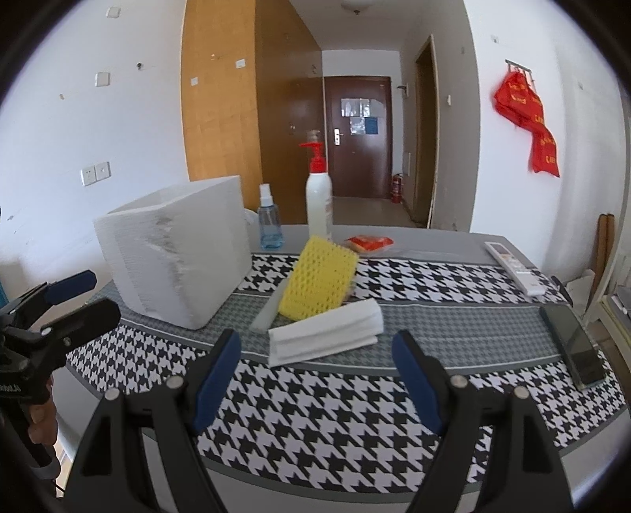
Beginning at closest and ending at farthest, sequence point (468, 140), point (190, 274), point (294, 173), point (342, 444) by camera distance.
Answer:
point (342, 444), point (190, 274), point (468, 140), point (294, 173)

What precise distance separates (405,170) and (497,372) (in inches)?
139.79

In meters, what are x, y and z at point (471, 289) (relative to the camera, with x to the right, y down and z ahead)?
(0.242, 0.033, 0.321)

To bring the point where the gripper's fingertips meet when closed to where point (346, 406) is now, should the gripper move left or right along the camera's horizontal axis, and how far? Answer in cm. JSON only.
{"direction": "right", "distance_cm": 2.6}

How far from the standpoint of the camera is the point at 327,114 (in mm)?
3217

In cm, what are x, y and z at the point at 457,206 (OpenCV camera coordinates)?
(94.7, -41.7, 138.0)

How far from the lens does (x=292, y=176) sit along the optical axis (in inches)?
78.29

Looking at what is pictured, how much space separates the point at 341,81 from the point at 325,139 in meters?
1.026

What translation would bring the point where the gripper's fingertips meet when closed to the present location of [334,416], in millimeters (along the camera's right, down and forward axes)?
(15, 91, 51)

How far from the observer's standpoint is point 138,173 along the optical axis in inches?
40.32

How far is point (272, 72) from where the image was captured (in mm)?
1275

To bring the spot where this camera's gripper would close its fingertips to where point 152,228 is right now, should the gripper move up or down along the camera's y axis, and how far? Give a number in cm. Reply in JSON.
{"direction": "up", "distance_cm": 7.8}

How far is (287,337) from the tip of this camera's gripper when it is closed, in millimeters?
116

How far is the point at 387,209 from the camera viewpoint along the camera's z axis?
323.5 cm

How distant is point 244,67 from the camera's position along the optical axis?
1.045m

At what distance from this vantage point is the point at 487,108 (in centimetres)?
82.8

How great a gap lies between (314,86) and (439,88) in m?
1.729

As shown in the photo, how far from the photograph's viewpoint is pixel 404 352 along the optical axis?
3.77 inches

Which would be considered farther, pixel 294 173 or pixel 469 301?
pixel 294 173

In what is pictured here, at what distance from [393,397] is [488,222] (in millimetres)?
1402

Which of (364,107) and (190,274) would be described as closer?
(190,274)

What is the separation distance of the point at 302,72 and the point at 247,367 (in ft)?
8.960

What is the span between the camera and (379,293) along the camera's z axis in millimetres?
332

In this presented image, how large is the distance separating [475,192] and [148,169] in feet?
6.229

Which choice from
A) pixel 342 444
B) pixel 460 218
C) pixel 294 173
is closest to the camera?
pixel 342 444

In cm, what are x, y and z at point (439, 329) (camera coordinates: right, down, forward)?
(15.0, 7.4, 26.0)

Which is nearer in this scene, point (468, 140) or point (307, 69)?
point (468, 140)
